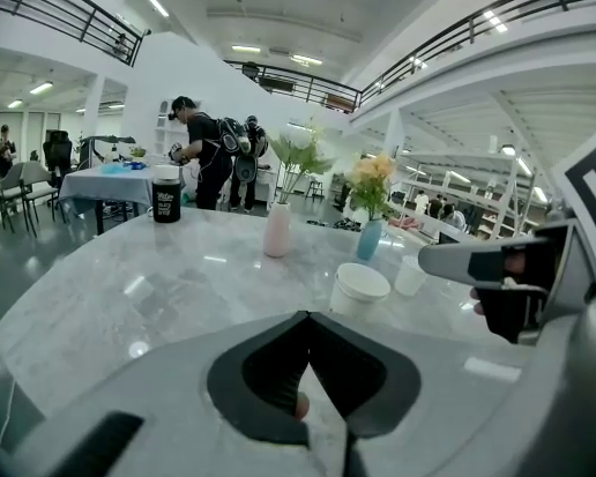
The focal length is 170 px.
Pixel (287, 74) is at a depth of 3725 mm.
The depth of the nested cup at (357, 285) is 200 mm.
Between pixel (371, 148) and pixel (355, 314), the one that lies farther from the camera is pixel (371, 148).
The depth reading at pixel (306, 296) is 308 mm.
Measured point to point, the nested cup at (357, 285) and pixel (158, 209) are 521 mm apart.
